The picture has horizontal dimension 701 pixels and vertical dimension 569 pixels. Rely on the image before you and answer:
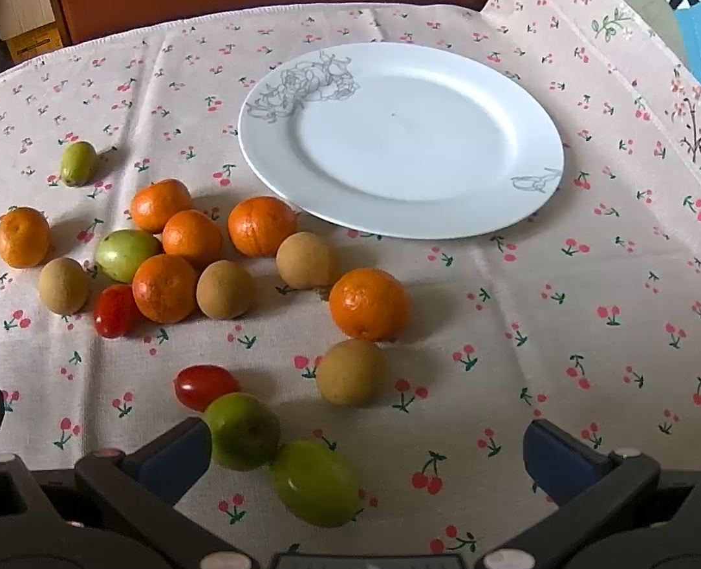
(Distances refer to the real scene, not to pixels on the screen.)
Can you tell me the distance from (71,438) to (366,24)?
39.6 centimetres

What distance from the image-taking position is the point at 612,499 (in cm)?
6.6

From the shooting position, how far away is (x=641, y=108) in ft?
0.909

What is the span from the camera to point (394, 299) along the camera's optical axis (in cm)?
20.0

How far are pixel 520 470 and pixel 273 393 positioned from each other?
11.0 cm

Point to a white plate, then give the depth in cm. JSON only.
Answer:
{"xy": [399, 141], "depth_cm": 29.6}

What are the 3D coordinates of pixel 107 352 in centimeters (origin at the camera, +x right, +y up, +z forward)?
(-11.6, -3.1, 20.9)

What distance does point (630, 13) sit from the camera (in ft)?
0.863

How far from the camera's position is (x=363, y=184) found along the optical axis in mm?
271

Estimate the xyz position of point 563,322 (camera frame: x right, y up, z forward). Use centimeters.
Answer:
(10.7, -1.8, 22.5)

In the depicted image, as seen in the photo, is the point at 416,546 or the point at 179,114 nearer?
the point at 416,546

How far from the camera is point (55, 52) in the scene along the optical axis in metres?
0.370

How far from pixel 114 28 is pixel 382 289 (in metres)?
0.404

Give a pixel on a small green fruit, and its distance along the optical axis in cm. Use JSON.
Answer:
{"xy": [77, 161], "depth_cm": 26.4}

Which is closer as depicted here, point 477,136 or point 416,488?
point 416,488

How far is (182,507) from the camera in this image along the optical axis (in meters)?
0.170

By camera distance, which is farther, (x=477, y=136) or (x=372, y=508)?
(x=477, y=136)

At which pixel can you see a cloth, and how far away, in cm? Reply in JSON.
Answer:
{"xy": [600, 289], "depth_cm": 23.6}

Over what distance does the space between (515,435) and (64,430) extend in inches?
7.94

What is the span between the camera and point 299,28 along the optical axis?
389 mm
